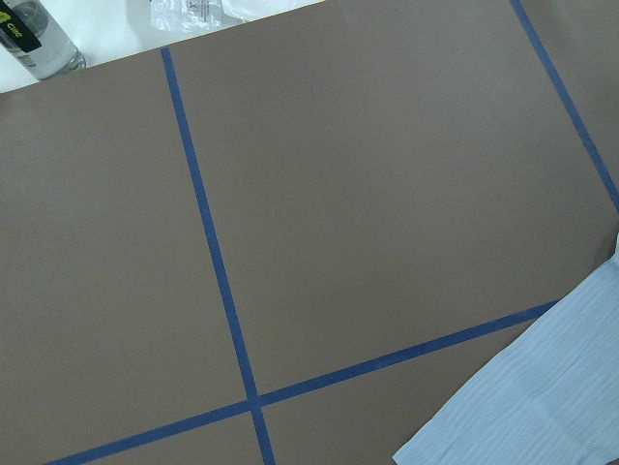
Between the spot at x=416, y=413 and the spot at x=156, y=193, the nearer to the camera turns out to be the spot at x=416, y=413.
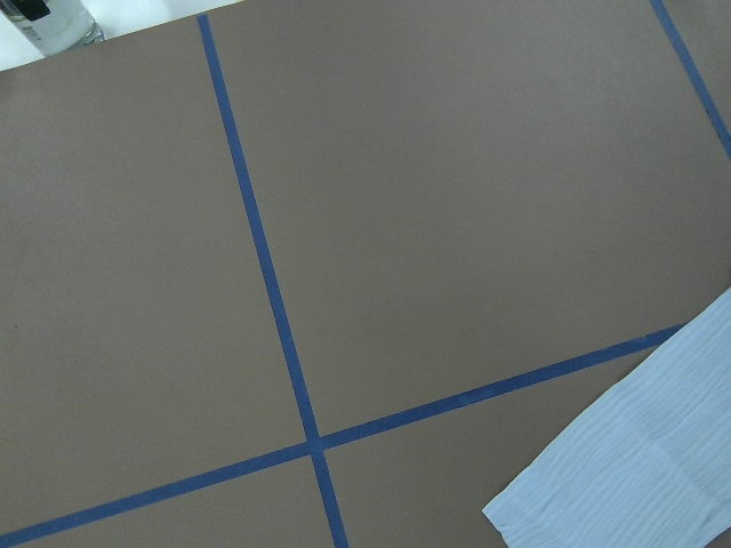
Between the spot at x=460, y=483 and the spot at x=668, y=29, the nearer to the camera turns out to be the spot at x=460, y=483.
